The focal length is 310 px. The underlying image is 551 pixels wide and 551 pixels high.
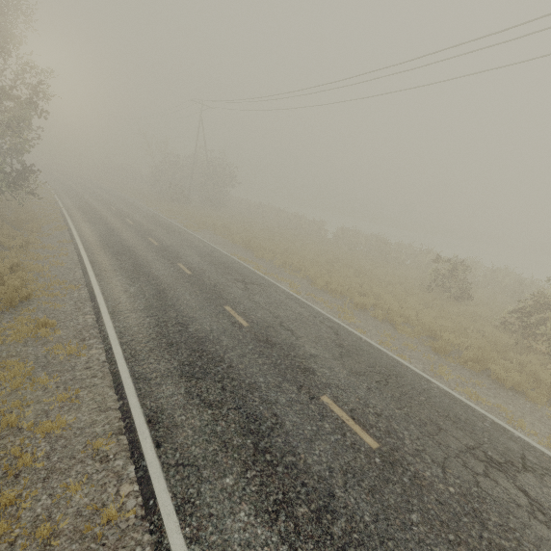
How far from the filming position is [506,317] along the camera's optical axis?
42.8ft

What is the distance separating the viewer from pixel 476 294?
17880mm

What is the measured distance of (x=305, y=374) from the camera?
24.9ft

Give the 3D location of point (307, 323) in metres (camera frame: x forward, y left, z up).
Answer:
(10.58, -1.10, -1.64)

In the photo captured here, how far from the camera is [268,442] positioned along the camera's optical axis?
18.0ft

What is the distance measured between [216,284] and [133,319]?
4108 mm

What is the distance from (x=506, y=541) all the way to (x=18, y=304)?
1227 centimetres

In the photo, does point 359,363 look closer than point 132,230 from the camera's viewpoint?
Yes

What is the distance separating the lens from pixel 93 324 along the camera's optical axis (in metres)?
8.67

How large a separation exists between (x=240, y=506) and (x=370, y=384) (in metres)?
4.38

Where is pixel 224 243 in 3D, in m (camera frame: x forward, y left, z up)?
(21.53, 3.55, 2.26)

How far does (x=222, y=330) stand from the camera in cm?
901

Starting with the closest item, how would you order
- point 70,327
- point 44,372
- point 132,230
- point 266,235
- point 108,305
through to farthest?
point 44,372 < point 70,327 < point 108,305 < point 132,230 < point 266,235

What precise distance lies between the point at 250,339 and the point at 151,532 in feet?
16.7

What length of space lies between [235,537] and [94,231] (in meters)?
18.1

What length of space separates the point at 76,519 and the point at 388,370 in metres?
7.33

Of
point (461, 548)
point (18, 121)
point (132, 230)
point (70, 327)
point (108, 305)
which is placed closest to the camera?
point (461, 548)

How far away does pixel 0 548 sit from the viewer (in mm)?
3654

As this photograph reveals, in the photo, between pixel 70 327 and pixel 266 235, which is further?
pixel 266 235

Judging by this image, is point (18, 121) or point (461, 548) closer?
point (461, 548)

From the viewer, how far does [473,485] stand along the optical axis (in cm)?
529
